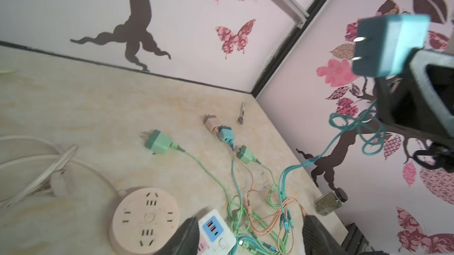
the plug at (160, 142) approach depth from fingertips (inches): 11.5
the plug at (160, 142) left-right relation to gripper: left
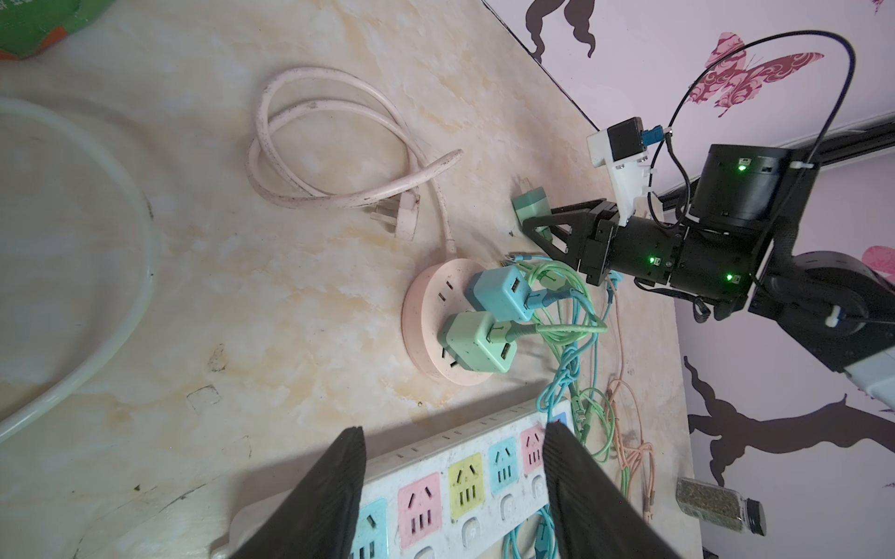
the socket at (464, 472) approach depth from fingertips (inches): 3.3
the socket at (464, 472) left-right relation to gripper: right
